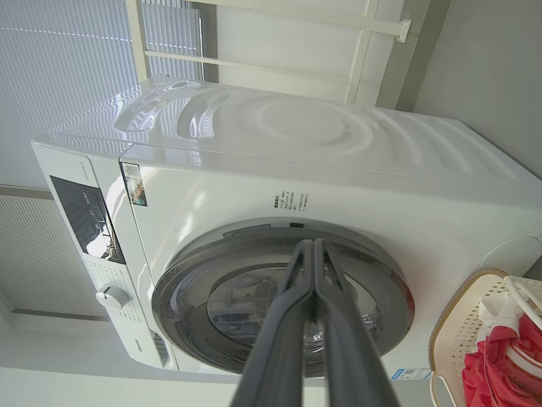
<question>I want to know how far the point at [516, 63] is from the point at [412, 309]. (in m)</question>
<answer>Approximately 0.626 m.</answer>
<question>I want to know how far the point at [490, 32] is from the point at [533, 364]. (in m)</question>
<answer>Approximately 0.811 m.</answer>
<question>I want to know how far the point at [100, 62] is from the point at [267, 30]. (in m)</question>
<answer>Approximately 0.735 m.</answer>
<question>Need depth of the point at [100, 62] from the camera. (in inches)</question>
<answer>51.7 in from the camera.</answer>
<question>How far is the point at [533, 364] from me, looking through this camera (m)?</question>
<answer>0.340 m, roughly.</answer>
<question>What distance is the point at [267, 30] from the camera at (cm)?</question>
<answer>The depth is 121.4 cm.</answer>
